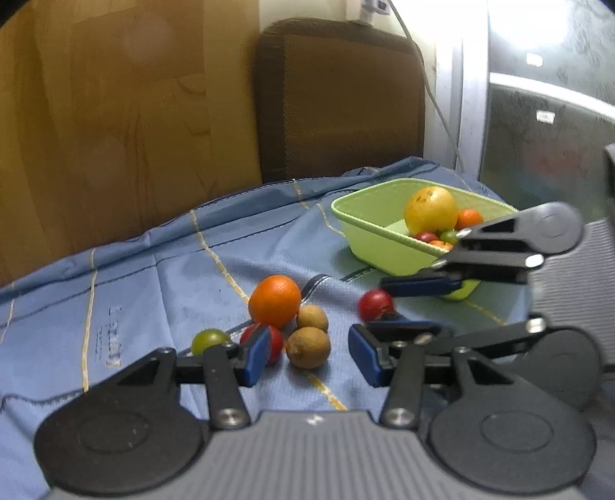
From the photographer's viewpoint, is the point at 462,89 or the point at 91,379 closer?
the point at 91,379

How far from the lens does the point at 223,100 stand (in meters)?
0.331

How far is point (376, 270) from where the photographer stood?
0.276m

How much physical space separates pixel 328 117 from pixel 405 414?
453 millimetres

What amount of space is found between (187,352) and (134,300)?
0.103 meters

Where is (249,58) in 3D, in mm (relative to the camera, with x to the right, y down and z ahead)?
(-91, -285, 317)

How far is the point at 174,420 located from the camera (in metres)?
0.054

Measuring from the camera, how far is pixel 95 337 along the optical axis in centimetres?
19.6

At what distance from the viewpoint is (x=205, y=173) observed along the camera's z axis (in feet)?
1.197

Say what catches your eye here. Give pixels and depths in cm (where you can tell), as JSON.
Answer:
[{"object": "brown cushion", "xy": [338, 100], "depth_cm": 41.4}, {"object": "green tomato", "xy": [208, 340]}, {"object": "yellow fruit", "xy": [431, 210], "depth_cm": 27.9}, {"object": "red tomato", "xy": [274, 343]}, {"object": "wooden board", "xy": [115, 127], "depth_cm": 26.5}, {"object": "green tray", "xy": [379, 235], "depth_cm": 23.6}]

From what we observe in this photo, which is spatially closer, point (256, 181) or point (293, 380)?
point (293, 380)

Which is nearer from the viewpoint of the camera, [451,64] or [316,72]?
[316,72]

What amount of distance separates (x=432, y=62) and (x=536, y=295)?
0.639 m

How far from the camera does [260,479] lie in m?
0.041

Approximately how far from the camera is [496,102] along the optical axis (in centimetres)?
44.2

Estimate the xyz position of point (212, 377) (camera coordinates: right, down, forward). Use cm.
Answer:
(-3.1, 3.4, 7.7)

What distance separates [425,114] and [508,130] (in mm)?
202

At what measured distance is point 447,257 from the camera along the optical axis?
0.529ft
